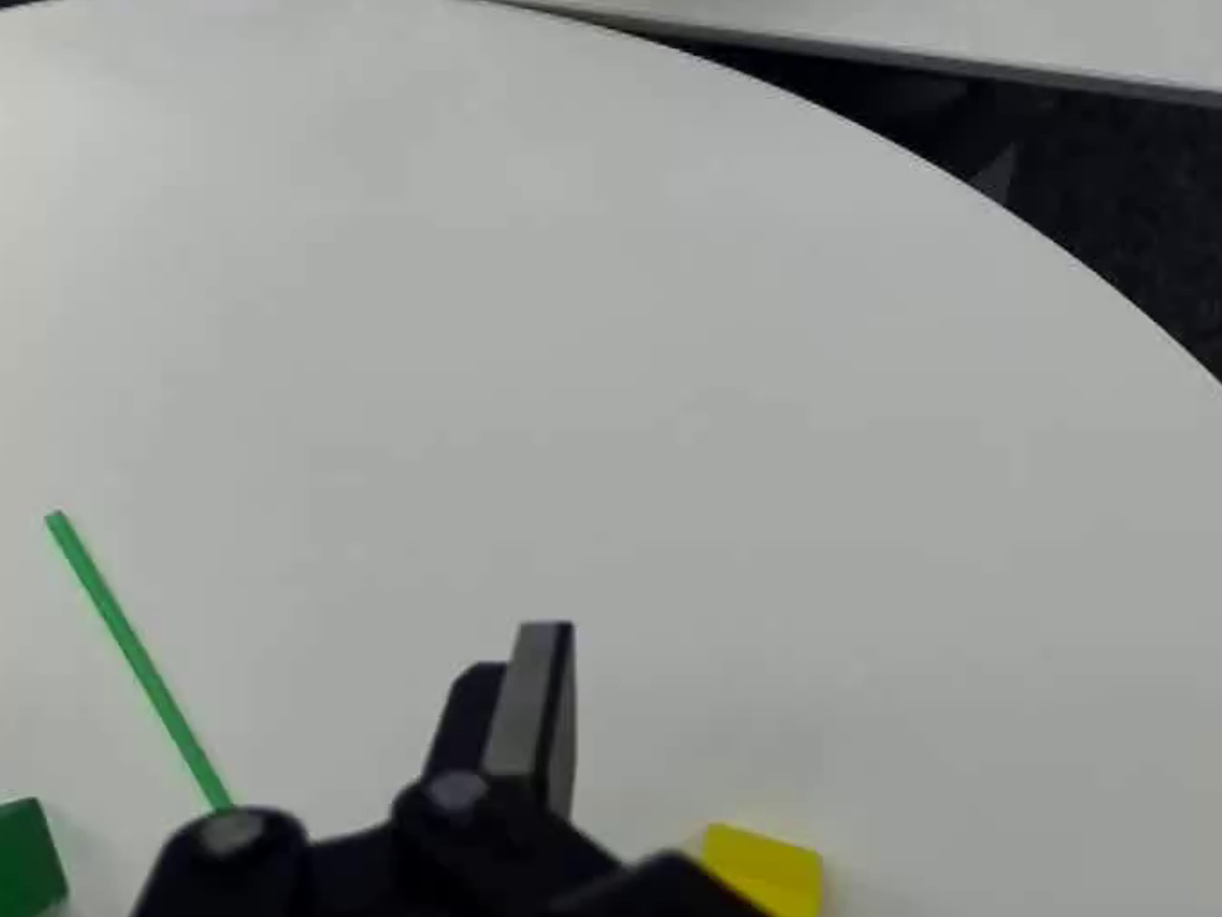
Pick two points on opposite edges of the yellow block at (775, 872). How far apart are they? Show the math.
Physical size ≈ 5.7 cm
Endpoints: (710, 829), (819, 902)
Size in pixels = √((819 − 710)² + (902 − 829)²) = 131 px
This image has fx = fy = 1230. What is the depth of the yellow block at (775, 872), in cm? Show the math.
Distance from the camera = focal length × physical size / size in pixels = 1230 × 5.7 / 131 = 53.5 cm
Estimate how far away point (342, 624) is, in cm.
55.0
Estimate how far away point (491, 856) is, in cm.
10.7
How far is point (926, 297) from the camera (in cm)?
50.9
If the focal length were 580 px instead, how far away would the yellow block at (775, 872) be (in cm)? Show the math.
Distance from the camera = focal length × physical size / size in pixels = 580 × 5.7 / 131 = 25.2 cm
